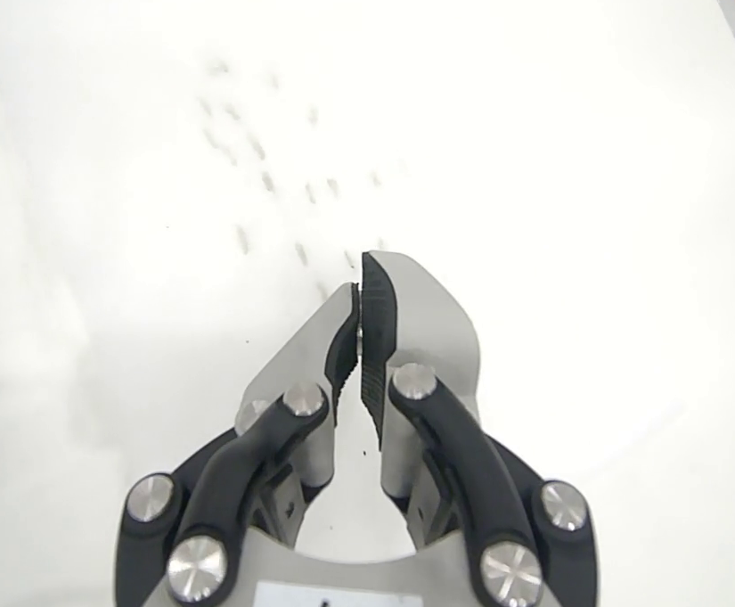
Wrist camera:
please estimate depth for the point at (614, 37)
Reply in plain English. The distance from the camera to the point at (614, 37) is 20.4 cm.
What's the camera's distance to the point at (442, 36)? Reply in plain English. The point at (442, 36) sits 18.0 cm from the camera.
Tell me: the point at (568, 190) or the point at (112, 520), which is nearer the camera? Reply in plain English. Of the point at (112, 520) and the point at (568, 190), the one nearer the lens is the point at (112, 520).
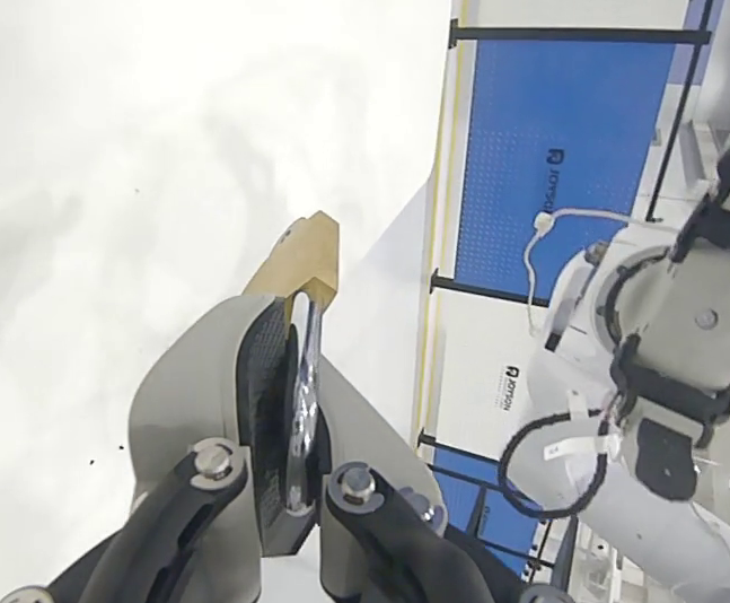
please estimate depth for the point at (59, 544)
Reply in plain English. The distance from the camera to the point at (59, 544) is 24.4 cm.
What's the camera's distance to the point at (368, 326)? Reply in plain English. The point at (368, 326) sits 304.6 cm from the camera.
Tell me: the point at (208, 175) or the point at (621, 62), which is nearer the camera? Reply in plain English. Of the point at (621, 62) and the point at (208, 175), the one nearer the lens is the point at (208, 175).
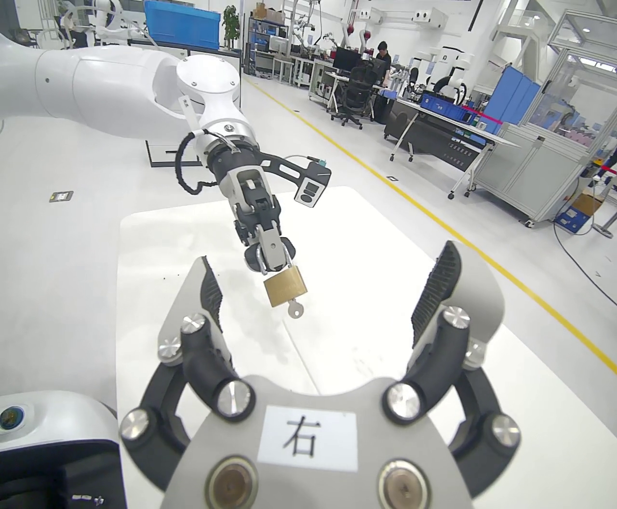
please estimate depth for the point at (62, 133)
Reply in plain English. The distance from the camera to the point at (62, 133) is 227.4 cm.
What's the camera's distance to the point at (61, 155)? Reply in plain English. The point at (61, 155) sits 194.3 cm from the camera.
Tell me: the point at (354, 95) or the point at (129, 229), which is nearer the camera? Reply in plain English. Of the point at (129, 229) and the point at (354, 95), the one nearer the lens is the point at (129, 229).
